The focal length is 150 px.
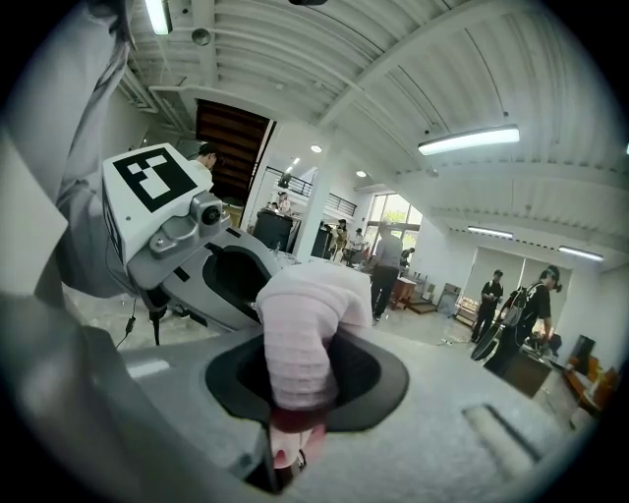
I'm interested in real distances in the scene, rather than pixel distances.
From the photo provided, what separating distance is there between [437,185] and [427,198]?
81.9 cm

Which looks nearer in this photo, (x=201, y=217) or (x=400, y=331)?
(x=201, y=217)

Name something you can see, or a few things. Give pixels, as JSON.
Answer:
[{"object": "cloth", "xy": [300, 334]}]

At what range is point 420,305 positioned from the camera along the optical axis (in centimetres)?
376.8

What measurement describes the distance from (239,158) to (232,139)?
1.503 ft

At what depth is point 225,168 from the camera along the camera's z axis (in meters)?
2.733

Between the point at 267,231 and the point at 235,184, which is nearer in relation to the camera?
the point at 267,231

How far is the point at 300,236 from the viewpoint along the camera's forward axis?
87.68 inches

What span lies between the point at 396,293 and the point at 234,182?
4.714 meters

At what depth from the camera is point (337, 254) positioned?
2530 millimetres

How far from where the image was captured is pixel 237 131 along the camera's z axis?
2.026 m

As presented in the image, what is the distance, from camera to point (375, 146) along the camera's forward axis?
2108 mm

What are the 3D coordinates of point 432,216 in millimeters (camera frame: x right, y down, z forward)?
(3389, -874, 3408)

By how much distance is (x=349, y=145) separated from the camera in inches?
83.37

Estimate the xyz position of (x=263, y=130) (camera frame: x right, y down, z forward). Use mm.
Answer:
(-786, -1974, 2041)

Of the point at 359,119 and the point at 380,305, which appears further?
the point at 380,305

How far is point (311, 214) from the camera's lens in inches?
84.09

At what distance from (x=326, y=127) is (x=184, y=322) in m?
3.069
